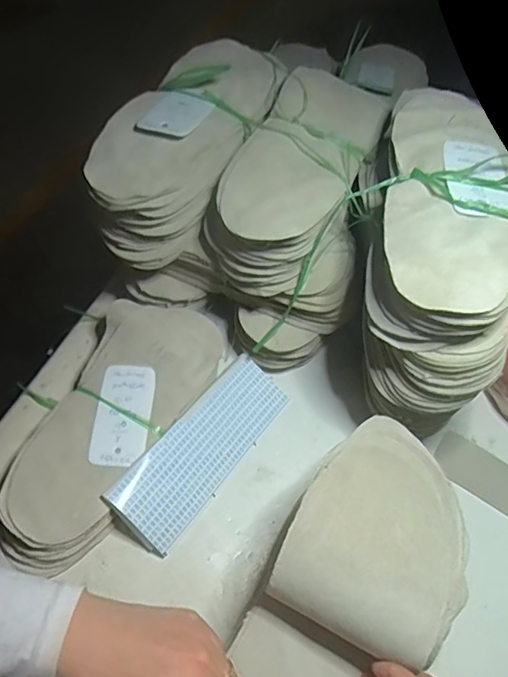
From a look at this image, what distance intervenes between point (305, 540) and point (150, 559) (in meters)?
0.193

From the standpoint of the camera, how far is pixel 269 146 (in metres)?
0.491

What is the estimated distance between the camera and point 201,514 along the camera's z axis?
1.580 feet

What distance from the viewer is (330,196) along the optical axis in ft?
1.508

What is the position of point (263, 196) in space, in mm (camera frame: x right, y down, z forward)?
(9, -128, 458)

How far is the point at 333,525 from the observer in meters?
0.335

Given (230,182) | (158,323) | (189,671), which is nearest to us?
(189,671)

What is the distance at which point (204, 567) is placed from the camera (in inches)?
17.97

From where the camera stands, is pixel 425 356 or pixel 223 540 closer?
pixel 425 356

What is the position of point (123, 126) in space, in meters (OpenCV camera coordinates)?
(-0.123, -0.201, 0.481)

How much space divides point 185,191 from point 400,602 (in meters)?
0.362

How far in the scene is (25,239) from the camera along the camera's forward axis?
71.69 inches

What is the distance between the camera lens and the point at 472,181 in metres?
0.431

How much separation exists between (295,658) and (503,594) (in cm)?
22.6

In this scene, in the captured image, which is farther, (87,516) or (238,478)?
(238,478)

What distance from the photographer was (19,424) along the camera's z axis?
0.517 meters

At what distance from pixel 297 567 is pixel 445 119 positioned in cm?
41.1

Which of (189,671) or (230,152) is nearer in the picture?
(189,671)

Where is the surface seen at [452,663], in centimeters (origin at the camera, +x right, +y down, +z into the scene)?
(16.6, 27.1, 42.5)

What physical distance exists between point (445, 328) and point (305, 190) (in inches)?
7.09

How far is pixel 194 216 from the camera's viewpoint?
48.6cm

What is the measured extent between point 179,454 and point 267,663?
0.191 meters

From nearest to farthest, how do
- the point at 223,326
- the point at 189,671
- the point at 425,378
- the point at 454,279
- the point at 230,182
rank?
1. the point at 189,671
2. the point at 454,279
3. the point at 425,378
4. the point at 230,182
5. the point at 223,326
